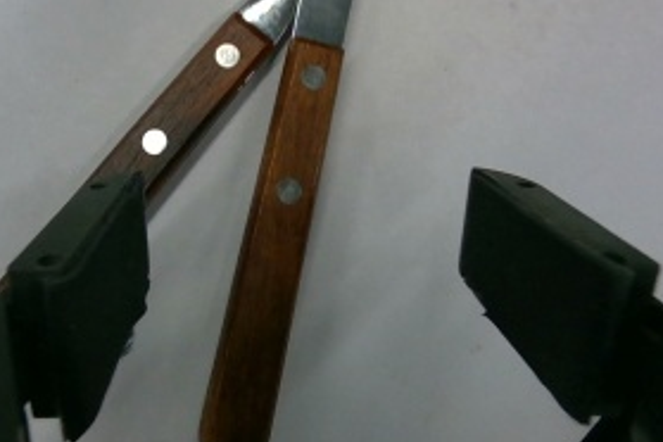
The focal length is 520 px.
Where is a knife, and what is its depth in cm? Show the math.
Position in the image: (243, 388)
Edges: (262, 159), (318, 170)
Size in the image = √((318 − 262)² + (170 − 159)²) = 57 px
Actual size ≈ 1.4 cm
Distance = focal length × actual size / size in the image = 520 × 1.4 / 57 = 12.8 cm
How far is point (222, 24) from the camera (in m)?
0.13
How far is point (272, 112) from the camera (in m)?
0.13
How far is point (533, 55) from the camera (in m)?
0.14
